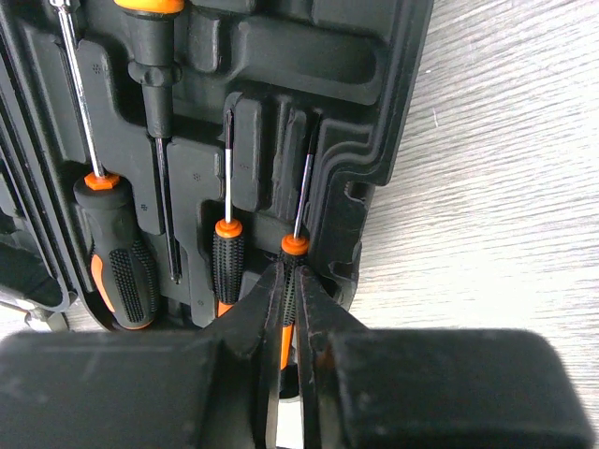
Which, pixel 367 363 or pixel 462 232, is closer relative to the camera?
pixel 367 363

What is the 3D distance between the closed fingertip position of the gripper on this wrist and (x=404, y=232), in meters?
0.051

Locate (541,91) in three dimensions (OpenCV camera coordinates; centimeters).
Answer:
(7.5, -4.2, 11.0)

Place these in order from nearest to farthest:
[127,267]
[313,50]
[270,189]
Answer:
1. [313,50]
2. [270,189]
3. [127,267]

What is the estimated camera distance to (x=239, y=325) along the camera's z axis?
0.086 metres

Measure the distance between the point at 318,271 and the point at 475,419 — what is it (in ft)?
0.347

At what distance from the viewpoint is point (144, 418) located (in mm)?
30

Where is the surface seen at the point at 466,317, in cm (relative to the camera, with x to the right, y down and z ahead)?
(7.8, 4.0, 16.6)

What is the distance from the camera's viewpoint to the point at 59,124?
0.147 meters

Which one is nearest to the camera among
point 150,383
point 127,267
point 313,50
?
point 150,383

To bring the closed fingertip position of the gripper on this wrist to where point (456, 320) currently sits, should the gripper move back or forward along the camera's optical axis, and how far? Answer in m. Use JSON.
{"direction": "forward", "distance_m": 0.019}

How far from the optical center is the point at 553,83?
0.108 m

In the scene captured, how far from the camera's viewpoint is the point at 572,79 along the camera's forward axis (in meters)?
0.106

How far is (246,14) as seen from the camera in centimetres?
10.5

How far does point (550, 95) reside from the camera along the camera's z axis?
11.0 centimetres

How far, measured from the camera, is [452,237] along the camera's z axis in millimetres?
146

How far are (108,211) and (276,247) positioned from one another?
0.250 ft

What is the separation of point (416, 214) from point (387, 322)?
6.5 centimetres

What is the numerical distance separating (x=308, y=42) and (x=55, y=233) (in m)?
0.159

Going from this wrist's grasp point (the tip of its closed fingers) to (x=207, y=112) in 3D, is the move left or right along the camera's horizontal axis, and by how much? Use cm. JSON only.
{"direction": "left", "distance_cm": 3.1}

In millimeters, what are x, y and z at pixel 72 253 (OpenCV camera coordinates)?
(-118, 13, 193)

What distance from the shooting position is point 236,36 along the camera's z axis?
11.5 centimetres

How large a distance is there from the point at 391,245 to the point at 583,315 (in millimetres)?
80

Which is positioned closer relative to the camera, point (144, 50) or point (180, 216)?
point (144, 50)

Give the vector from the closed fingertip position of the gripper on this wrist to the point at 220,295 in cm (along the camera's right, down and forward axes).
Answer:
(-3.2, 1.3, 2.1)

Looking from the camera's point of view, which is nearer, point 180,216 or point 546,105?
point 546,105

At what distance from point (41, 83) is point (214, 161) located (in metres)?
0.072
